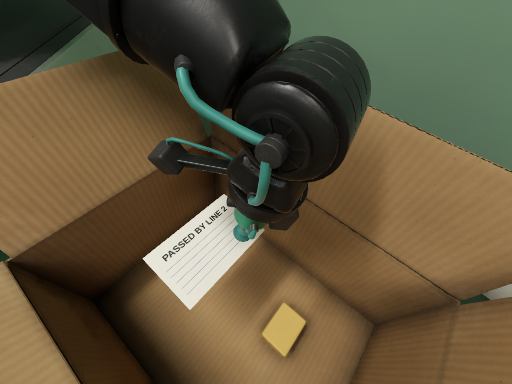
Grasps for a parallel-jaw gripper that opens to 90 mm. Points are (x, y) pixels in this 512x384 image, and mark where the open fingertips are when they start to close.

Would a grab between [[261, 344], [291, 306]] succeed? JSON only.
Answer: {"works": true}

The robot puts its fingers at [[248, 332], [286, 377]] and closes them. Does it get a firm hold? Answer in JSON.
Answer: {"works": false, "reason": "slips"}

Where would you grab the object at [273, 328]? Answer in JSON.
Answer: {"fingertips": [[266, 313], [300, 345]]}

